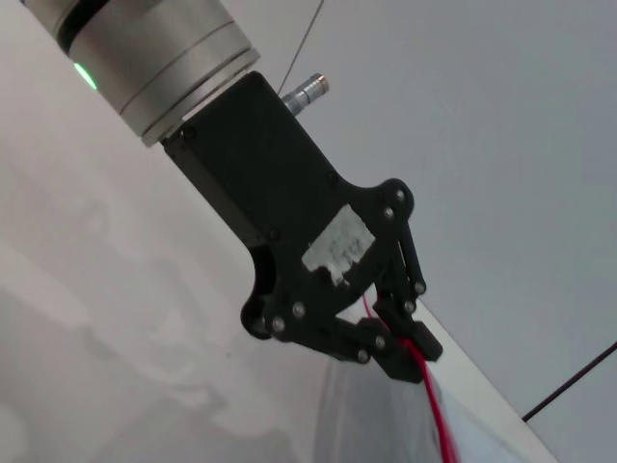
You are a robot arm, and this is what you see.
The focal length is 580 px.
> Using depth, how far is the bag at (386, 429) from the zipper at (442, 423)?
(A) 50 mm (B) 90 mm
A
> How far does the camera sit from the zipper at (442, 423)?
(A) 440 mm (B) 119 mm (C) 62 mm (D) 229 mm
A
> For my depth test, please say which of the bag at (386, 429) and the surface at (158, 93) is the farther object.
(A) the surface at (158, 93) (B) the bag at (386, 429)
B
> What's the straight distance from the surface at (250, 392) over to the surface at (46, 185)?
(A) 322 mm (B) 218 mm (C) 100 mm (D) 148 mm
B
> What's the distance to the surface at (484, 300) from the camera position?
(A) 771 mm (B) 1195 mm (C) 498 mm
C
